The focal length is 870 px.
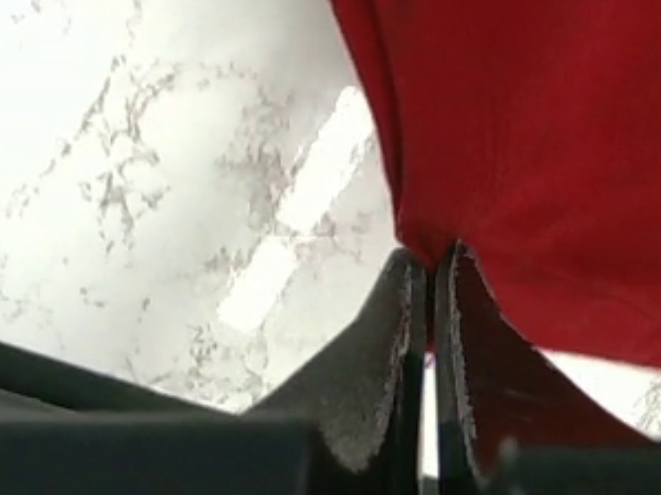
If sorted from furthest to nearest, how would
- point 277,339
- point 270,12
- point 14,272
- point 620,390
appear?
1. point 620,390
2. point 277,339
3. point 14,272
4. point 270,12

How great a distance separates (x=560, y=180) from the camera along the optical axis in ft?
0.86

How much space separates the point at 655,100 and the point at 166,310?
0.16m

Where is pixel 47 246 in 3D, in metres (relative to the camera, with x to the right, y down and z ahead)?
(-0.079, -0.001, 0.256)

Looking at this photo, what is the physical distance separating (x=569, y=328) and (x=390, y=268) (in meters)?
0.17

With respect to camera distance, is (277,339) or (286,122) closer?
(286,122)

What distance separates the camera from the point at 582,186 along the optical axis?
0.27 meters

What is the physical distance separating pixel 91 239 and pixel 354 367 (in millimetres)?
177

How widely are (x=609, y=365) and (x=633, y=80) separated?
108 millimetres

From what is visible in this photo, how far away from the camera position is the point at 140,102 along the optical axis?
239 mm

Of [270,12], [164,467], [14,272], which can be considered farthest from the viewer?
[14,272]

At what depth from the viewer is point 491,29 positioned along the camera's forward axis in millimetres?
236

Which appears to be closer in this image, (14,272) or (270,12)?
(270,12)

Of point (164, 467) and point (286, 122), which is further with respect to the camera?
point (286, 122)

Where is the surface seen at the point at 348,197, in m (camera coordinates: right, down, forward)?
(0.006, -0.015, 0.262)

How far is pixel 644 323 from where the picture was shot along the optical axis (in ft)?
0.97

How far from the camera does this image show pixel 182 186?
0.829 ft

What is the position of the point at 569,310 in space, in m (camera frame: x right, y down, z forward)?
(0.080, 0.021, 0.288)

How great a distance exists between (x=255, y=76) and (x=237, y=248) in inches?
2.11

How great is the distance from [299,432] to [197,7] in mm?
206

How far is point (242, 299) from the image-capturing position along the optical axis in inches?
10.76

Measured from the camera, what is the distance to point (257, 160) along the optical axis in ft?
0.83

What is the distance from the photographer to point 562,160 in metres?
0.26
